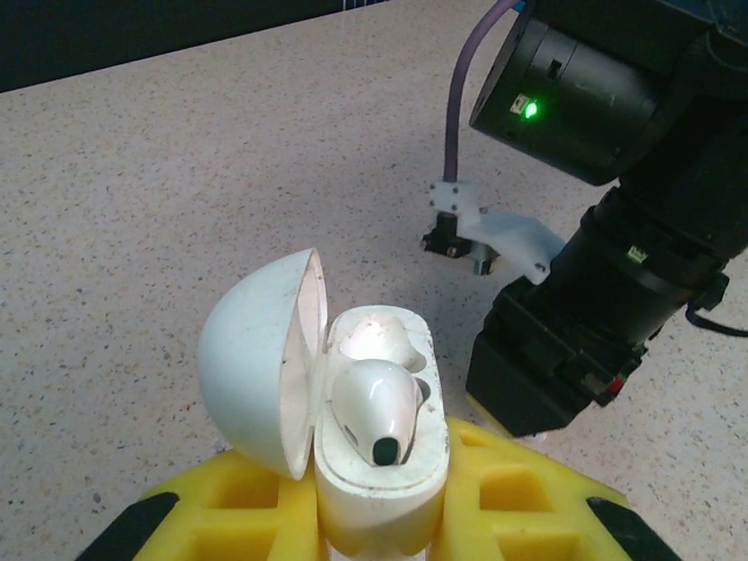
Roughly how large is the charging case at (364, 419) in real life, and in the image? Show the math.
True size ~ 4.5 cm
Opposite edges: (233, 288), (442, 497)
Size in the image = sqrt((442 - 233)**2 + (497 - 288)**2) = 296 px
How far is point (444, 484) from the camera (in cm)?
6.4
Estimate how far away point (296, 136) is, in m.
0.438
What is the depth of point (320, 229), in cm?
36.9
